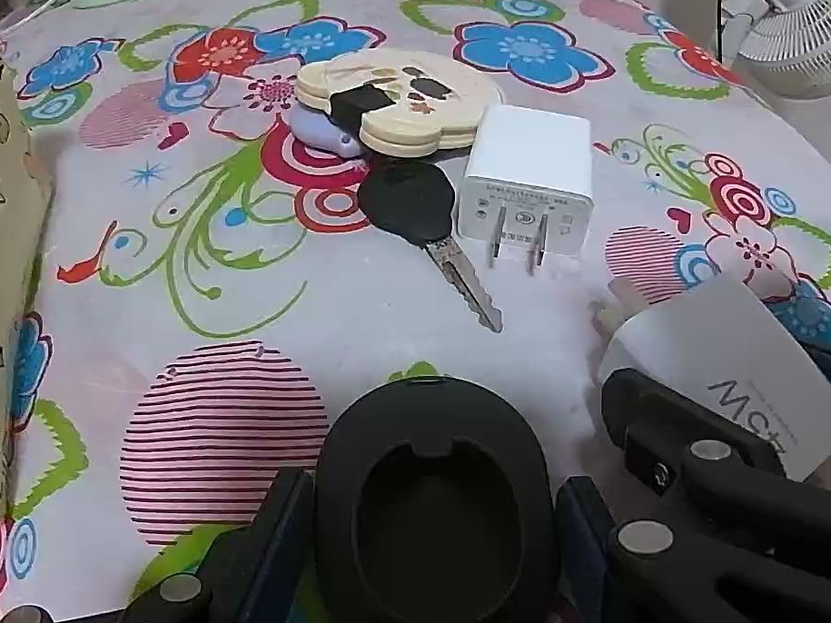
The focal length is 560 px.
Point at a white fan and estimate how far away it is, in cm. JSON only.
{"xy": [821, 10], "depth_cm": 44.3}
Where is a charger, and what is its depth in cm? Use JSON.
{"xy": [523, 190], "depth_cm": 15.6}
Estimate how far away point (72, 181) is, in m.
0.197
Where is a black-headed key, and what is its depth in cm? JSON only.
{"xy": [407, 198], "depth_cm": 17.9}
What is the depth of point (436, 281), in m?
0.165
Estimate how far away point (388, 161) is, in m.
0.187
